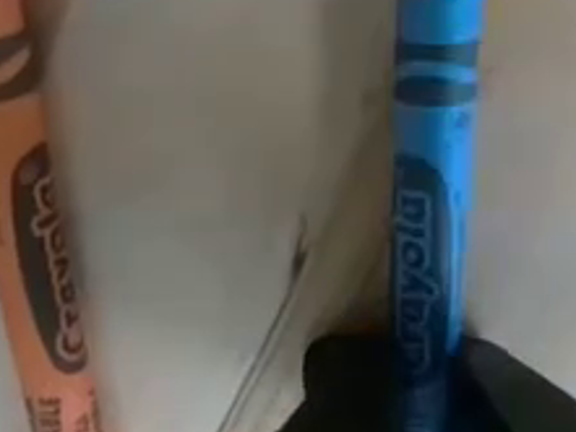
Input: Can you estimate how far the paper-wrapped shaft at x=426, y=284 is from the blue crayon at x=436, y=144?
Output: 1.5 cm.
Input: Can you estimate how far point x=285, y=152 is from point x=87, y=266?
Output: 2.4 cm.
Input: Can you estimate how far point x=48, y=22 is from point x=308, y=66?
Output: 2.5 cm.
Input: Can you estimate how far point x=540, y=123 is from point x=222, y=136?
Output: 3.2 cm.
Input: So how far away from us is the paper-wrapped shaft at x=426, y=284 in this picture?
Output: 8.5 cm.
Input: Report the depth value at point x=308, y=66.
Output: 8.1 cm.
